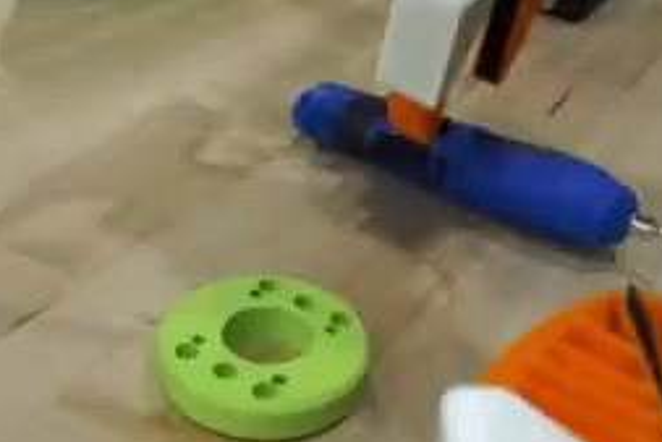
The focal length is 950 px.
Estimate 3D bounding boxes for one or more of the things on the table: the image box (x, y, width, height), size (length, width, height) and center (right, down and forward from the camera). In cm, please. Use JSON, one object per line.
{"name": "green round disc", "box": [154, 277, 215, 165], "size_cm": [8.5, 8.0, 2.1], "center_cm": [-3.0, 6.1, 40.7]}

